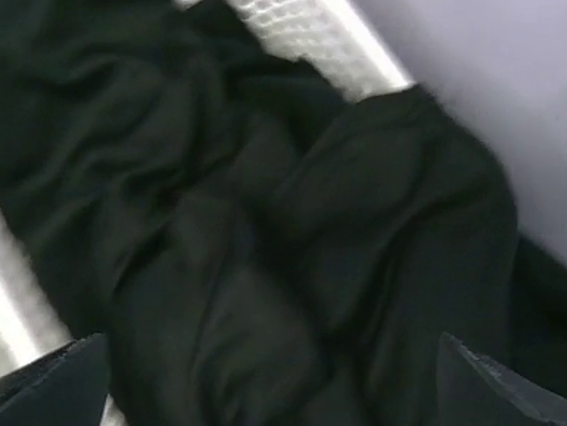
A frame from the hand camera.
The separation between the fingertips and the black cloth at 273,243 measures 14 cm.
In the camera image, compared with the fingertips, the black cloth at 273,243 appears higher.
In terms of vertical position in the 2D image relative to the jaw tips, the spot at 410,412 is further down.
